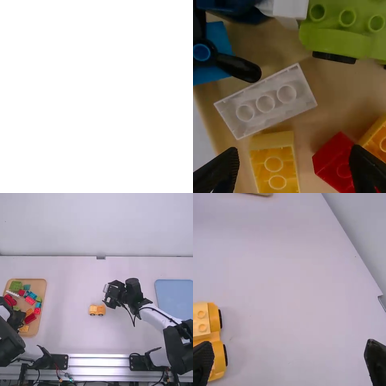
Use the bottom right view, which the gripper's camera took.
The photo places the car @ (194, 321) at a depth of 177 mm.
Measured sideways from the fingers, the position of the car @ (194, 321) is 106 mm left.
